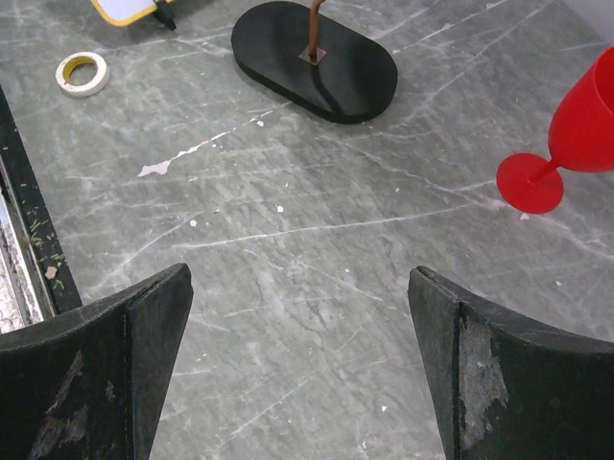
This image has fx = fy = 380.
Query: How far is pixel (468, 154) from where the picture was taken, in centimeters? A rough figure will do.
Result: ~43 centimeters
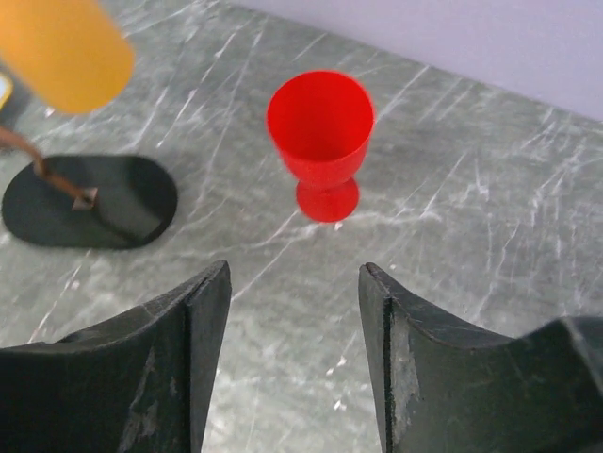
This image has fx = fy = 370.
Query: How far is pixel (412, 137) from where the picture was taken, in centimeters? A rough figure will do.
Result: ~46 centimeters
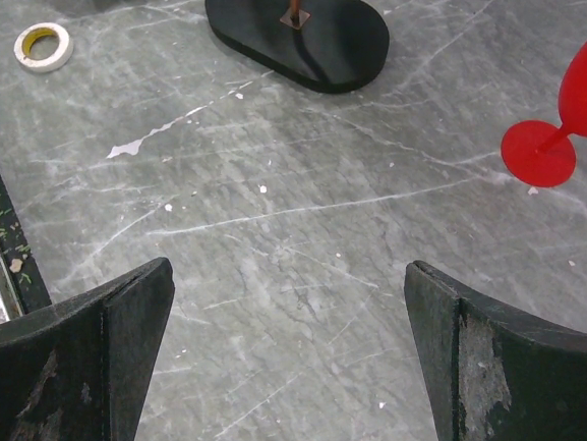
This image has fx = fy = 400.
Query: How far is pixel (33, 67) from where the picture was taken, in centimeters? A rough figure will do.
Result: ~44 centimeters
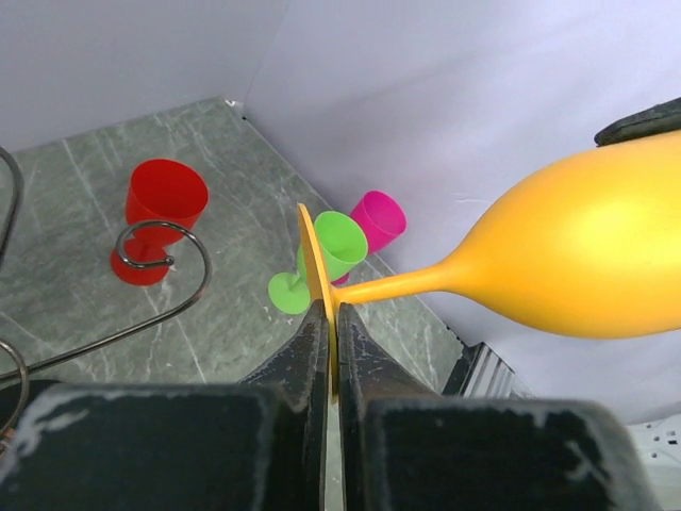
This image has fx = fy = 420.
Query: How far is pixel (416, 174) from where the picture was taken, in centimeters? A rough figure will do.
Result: ~75 centimeters
